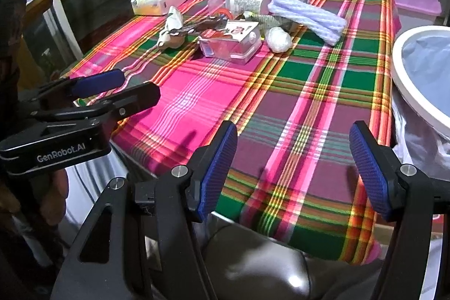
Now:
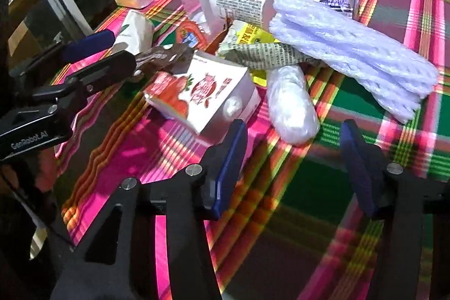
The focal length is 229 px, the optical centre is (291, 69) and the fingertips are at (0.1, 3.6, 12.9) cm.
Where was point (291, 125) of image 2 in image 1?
[279, 43]
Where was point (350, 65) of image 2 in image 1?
[304, 19]
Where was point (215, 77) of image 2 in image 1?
[242, 26]
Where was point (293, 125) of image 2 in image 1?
[280, 43]
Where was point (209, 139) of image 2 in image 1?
[240, 51]
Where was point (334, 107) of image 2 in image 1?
[298, 44]
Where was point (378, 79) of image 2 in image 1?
[317, 25]
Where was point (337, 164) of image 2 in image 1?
[302, 61]
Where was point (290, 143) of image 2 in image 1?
[279, 53]
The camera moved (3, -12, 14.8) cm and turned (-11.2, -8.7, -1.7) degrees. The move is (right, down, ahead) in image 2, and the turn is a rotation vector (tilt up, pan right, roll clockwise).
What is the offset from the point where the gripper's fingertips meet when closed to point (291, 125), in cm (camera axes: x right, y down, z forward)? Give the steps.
Match in image 1: (279, 43)
Lens distortion: small
Without the rotation = (279, 43) rotated by (11.2, 8.7, 1.7) degrees = (316, -4)
Disparity in y = -4 - 125 = -129 px
Pixels from centre = -4 - 69 = -73 px
Depth = (focal length * move down - pixels from centre * move ahead) / disparity = (229 * (-12) - (-73) * 14.8) / (-129) = (-2748 - (-1080.4)) / (-129) = -1667.6 / (-129) = 12.9 cm
Right of the camera = (x - centre x) * depth / focal length = (291 - 291) * 12.9 / 229 = 0.0 cm
Down from the camera = (y - centre y) * depth / focal length = (125 - 69) * 12.9 / 229 = 3.2 cm
Offset = (right, down, depth) - fingertips = (0.0, 3.2, 12.9) - (0.1, 3.6, 12.9) = (-0.1, -0.4, 0.0) cm
Between the fingers? yes
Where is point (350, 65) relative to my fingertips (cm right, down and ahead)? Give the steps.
Match in image 1: (304, 19)
Lens distortion: small
Without the rotation = (304, 19) rotated by (11.2, 8.7, 1.7) degrees = (344, -31)
Disparity in y = -31 - 65 = -96 px
Pixels from centre = -31 - 69 = -100 px
Depth = (focal length * move down - pixels from centre * move ahead) / disparity = (229 * (-12) - (-100) * 14.8) / (-96) = (-2748 - (-1480)) / (-96) = -1268 / (-96) = 13.2 cm
Right of the camera = (x - centre x) * depth / focal length = (350 - 291) * 13.2 / 229 = 3.4 cm
Down from the camera = (y - centre y) * depth / focal length = (65 - 69) * 13.2 / 229 = -0.2 cm
Offset = (right, down, depth) - fingertips = (3.4, -0.2, 13.2) - (0.1, 3.6, 12.9) = (3.3, -3.8, 0.3) cm
Between the fingers? no
